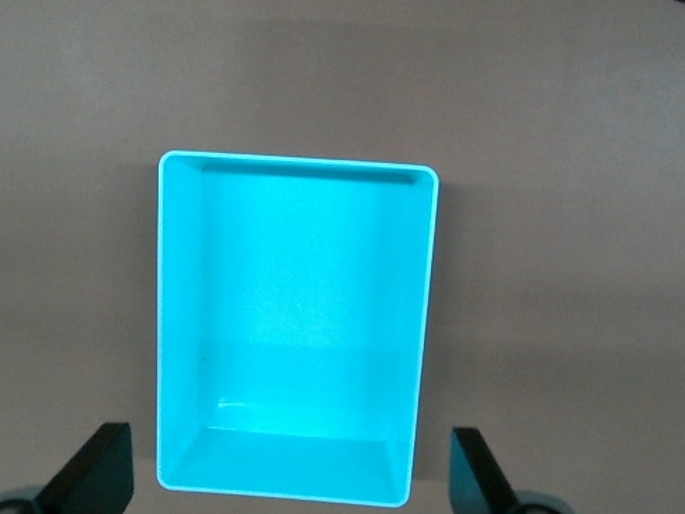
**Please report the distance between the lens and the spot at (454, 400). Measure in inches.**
23.6 in

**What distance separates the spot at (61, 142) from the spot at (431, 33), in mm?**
398 mm

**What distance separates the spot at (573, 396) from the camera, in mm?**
596 mm

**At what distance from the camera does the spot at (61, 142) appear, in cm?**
55.9 cm

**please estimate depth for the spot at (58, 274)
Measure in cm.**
58.4 cm

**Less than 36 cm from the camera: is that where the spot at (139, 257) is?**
No

